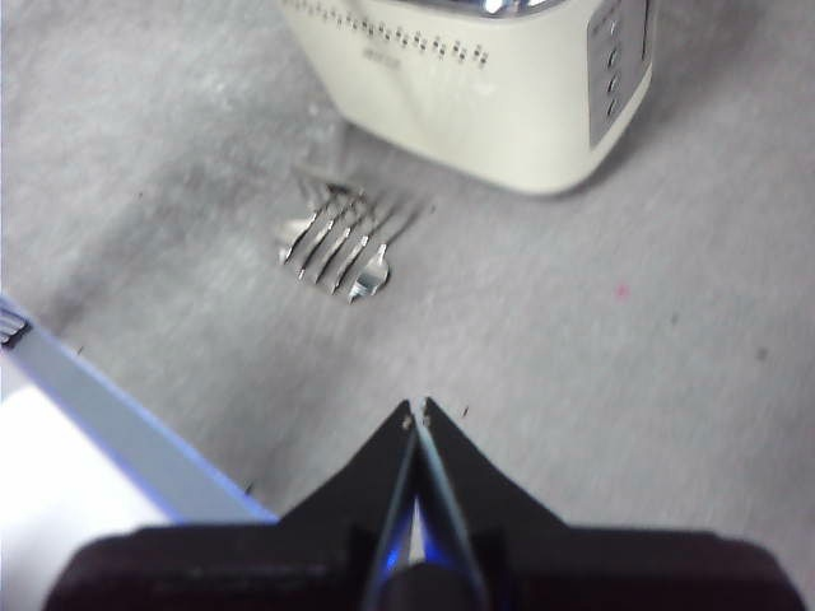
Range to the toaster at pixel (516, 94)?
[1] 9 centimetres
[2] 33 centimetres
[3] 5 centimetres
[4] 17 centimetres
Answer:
[2]
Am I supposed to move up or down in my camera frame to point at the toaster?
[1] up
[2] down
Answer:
[1]
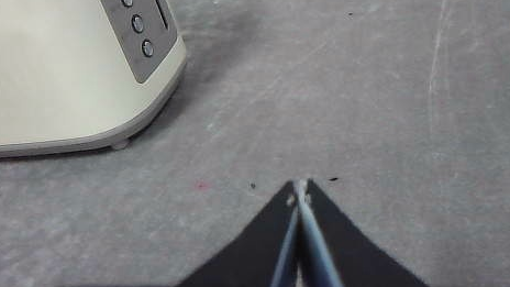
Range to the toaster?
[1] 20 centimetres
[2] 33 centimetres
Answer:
[2]
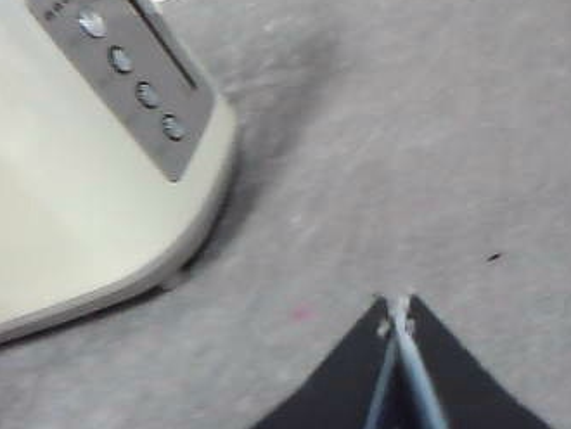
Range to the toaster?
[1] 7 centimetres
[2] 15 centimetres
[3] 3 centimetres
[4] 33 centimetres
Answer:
[4]
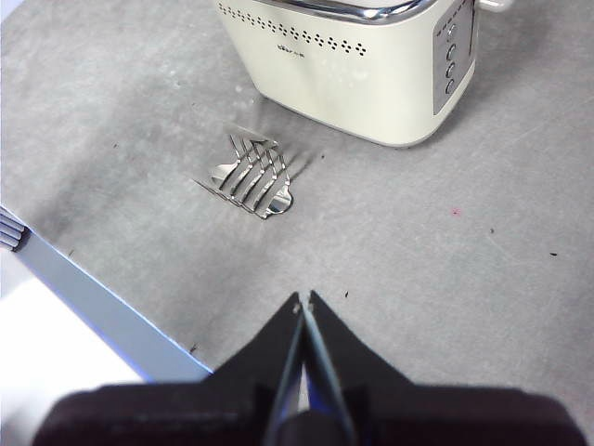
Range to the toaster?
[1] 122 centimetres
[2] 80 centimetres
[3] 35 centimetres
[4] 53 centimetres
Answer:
[3]
